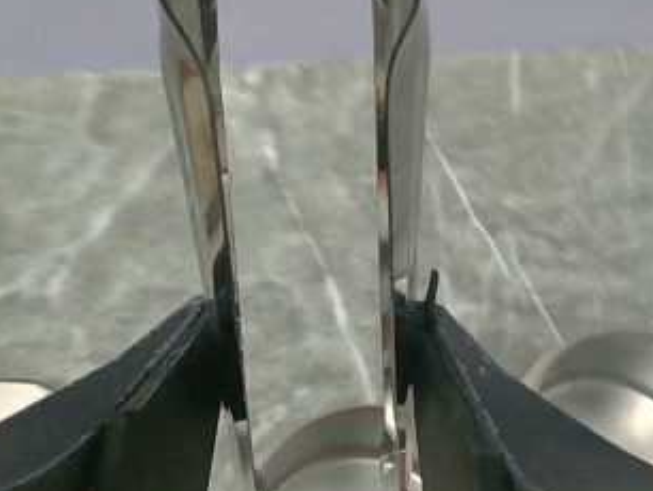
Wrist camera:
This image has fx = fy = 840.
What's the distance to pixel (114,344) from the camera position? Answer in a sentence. Pixel (114,344) appears at a camera distance of 0.414 meters.
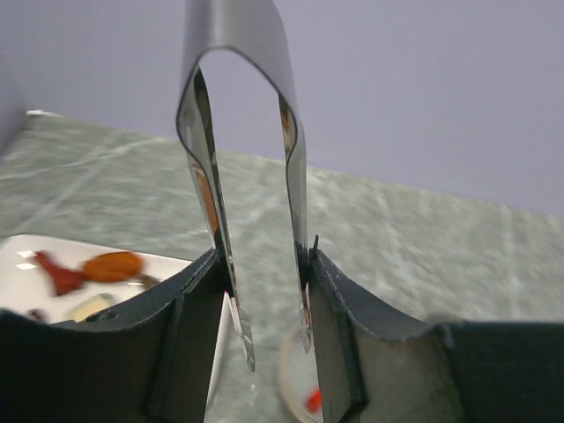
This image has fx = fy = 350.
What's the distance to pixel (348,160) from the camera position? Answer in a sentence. Pixel (348,160) appears at a camera distance of 0.553 meters.
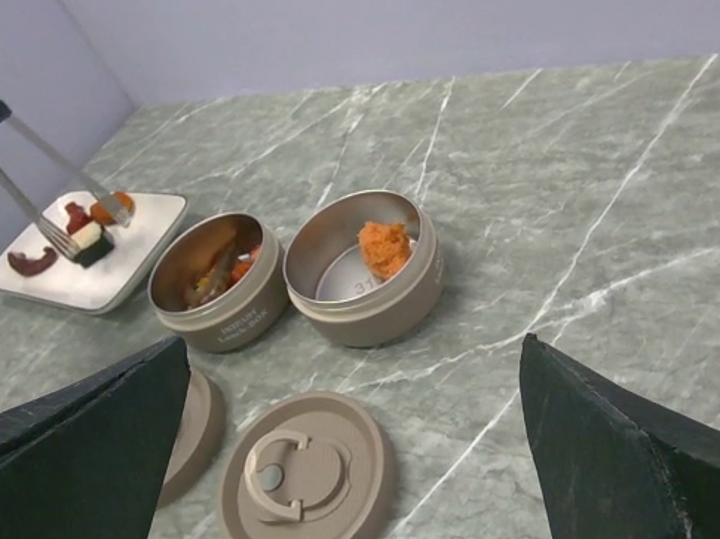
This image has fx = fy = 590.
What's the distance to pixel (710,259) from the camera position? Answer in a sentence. Pixel (710,259) appears at a camera distance of 0.364 meters.
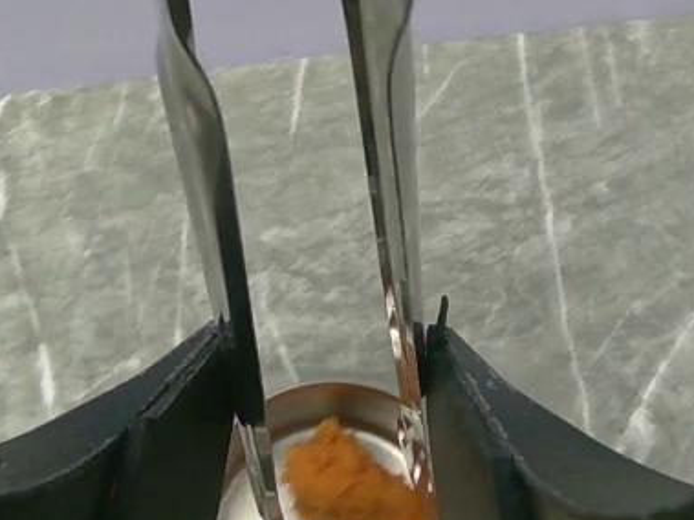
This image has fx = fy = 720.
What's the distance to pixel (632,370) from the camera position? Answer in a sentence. Pixel (632,370) appears at a camera distance of 0.360 meters.
